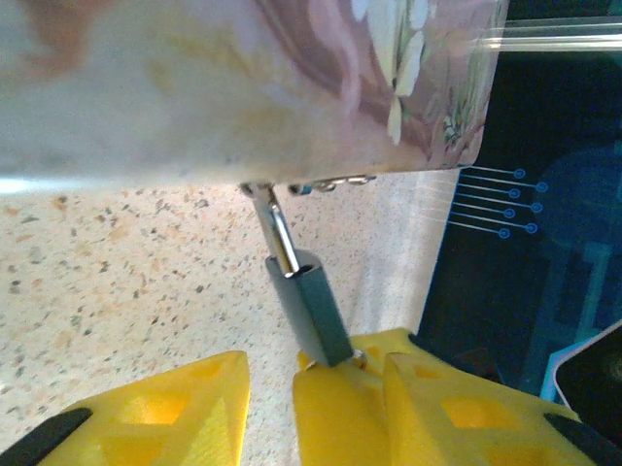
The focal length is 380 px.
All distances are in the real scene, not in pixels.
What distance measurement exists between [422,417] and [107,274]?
0.103m

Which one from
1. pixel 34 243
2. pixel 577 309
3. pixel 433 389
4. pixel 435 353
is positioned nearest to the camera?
pixel 433 389

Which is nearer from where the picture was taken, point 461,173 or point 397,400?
point 397,400

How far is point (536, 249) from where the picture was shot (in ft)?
2.076

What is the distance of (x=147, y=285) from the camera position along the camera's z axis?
135 mm

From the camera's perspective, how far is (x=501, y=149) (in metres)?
0.685

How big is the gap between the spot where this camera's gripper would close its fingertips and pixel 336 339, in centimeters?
0.9

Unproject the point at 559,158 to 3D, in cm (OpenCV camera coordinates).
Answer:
(42.6, -12.6, 64.1)

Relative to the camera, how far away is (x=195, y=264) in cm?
15.4

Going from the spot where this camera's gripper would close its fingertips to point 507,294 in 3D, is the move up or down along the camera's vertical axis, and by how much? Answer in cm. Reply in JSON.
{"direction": "down", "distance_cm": 7.2}

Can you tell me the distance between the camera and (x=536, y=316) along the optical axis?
2.020 ft

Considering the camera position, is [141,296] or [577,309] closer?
[141,296]

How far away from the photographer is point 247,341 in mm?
199

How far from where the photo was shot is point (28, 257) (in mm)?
100

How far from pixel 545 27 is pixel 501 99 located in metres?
0.131

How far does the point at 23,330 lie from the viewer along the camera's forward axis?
0.103 metres

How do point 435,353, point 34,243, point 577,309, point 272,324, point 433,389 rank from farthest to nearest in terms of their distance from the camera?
1. point 577,309
2. point 272,324
3. point 435,353
4. point 34,243
5. point 433,389

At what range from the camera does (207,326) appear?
6.64 inches

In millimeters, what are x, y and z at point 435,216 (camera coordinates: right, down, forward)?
(183, -23, 555)

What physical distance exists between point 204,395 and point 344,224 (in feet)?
0.701

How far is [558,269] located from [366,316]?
42.9 cm

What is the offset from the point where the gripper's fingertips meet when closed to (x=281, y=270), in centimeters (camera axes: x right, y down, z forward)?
(-0.9, -2.5, 0.1)

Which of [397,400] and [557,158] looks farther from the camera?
[557,158]

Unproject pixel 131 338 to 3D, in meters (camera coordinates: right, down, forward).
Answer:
(-0.064, 0.038, 0.134)

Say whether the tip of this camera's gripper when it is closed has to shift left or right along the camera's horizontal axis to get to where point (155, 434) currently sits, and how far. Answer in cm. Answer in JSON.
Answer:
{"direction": "left", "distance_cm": 2.5}

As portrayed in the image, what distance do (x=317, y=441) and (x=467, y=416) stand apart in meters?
0.040
